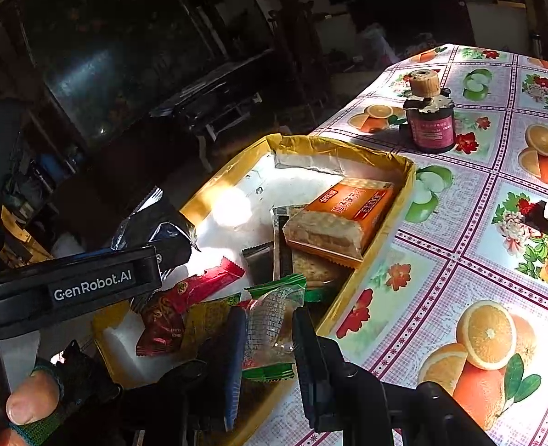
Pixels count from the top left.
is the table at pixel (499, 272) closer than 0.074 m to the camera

no

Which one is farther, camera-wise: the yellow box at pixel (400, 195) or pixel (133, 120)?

pixel (133, 120)

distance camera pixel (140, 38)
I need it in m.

2.33

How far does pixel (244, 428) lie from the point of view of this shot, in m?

0.13

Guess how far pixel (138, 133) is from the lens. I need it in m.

2.51

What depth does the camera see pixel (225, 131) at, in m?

1.63

